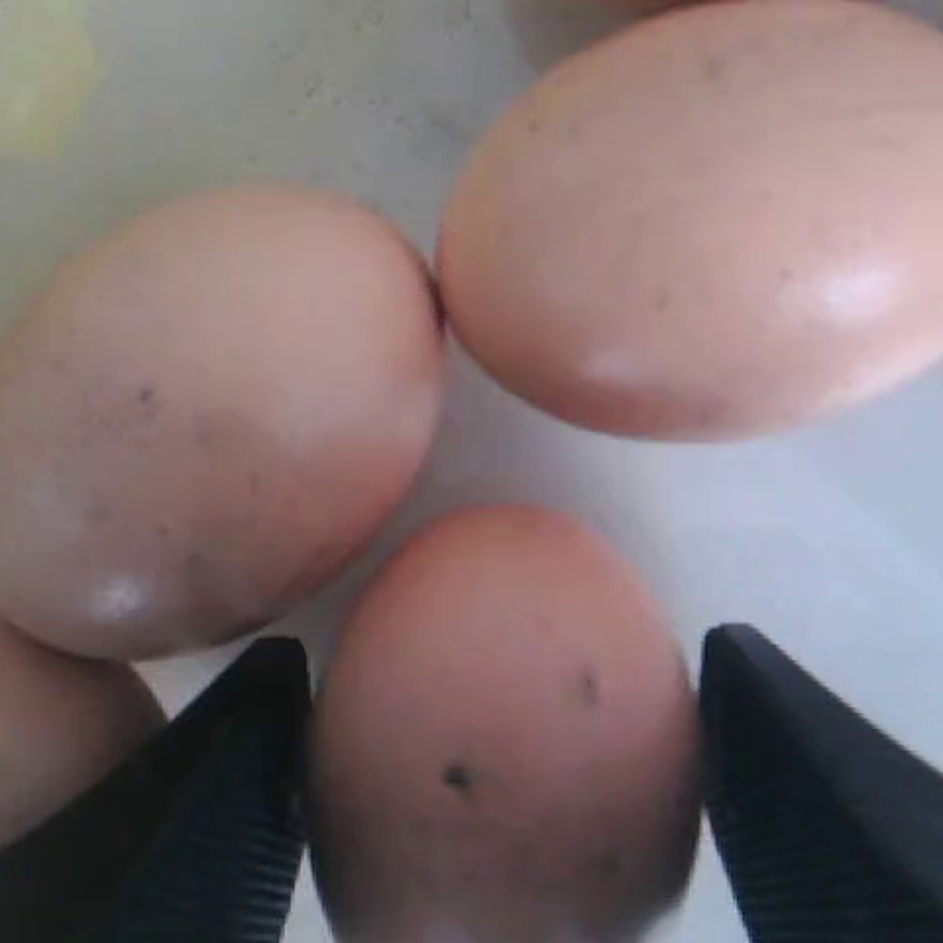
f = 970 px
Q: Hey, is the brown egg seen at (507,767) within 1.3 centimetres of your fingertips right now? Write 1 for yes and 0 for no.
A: 0
